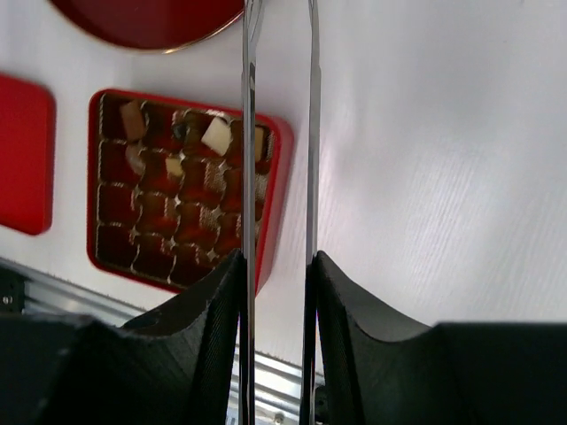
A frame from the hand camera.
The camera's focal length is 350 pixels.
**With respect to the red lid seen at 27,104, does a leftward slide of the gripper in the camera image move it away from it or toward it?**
toward it

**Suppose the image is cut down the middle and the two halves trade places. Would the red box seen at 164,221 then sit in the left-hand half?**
no

